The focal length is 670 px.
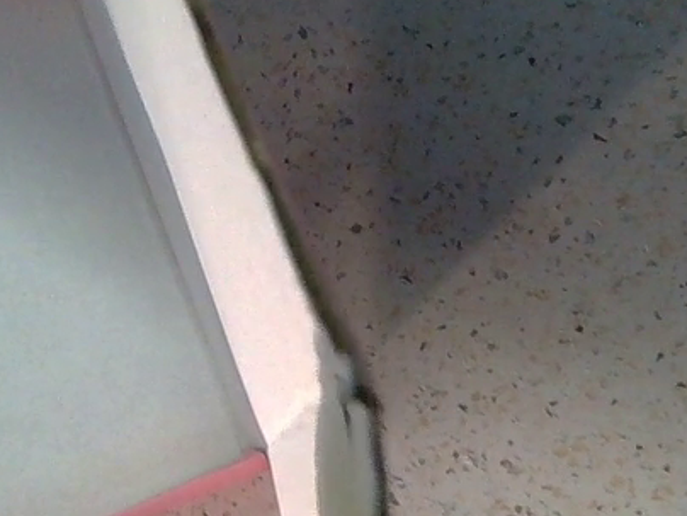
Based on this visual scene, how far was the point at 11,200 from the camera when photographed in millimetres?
218

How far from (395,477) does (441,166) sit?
9.8 cm

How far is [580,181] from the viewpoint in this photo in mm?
193

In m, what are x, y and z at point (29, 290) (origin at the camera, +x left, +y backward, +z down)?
(0.098, -0.209, 0.010)

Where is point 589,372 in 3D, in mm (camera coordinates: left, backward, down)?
(-68, -183, 32)

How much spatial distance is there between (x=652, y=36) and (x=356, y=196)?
98 millimetres

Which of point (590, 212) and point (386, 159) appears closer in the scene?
point (590, 212)

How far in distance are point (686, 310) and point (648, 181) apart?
3.7 cm

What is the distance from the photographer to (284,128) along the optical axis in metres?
0.239

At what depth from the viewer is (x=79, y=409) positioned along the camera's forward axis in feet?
0.653

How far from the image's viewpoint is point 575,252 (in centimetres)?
19.0

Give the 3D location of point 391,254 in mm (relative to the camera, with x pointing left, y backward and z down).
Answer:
(-15, -214, -1)

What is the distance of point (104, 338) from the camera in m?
0.210

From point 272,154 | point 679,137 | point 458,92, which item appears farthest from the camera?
point 272,154

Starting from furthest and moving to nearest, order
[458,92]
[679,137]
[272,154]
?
[272,154]
[458,92]
[679,137]

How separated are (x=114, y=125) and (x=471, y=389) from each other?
151mm

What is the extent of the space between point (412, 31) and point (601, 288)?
0.338 feet

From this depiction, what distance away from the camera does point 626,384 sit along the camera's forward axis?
17.8 centimetres

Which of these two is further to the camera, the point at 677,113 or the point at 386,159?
the point at 386,159

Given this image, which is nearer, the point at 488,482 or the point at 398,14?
the point at 488,482

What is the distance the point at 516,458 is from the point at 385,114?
0.380 ft

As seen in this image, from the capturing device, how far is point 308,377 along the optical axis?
0.127m

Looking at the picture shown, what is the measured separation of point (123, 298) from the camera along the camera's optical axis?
0.712 ft
